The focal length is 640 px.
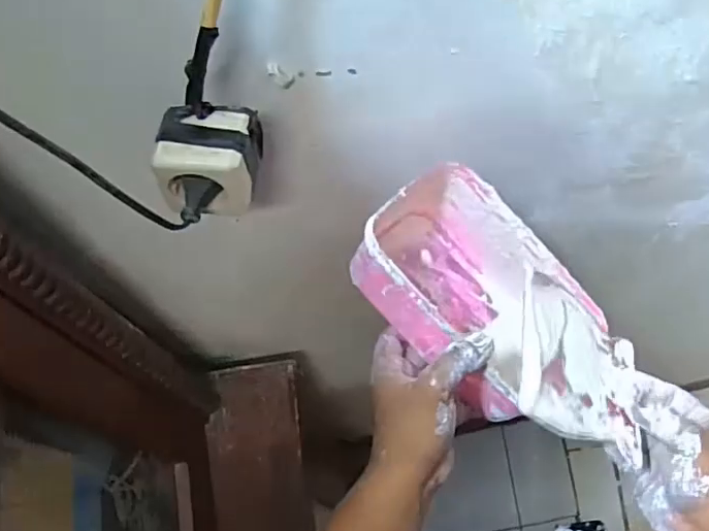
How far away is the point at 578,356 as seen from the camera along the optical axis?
0.382 m

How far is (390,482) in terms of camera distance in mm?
401

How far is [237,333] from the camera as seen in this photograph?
822 mm

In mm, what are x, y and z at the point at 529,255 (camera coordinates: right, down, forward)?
(134, -10, 478)

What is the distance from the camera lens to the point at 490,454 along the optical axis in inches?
53.43

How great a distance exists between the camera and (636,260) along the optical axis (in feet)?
2.434

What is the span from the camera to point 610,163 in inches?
22.76

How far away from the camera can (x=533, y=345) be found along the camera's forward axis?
0.361 metres

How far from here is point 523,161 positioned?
0.578 m

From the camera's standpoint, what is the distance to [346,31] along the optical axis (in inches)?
16.32
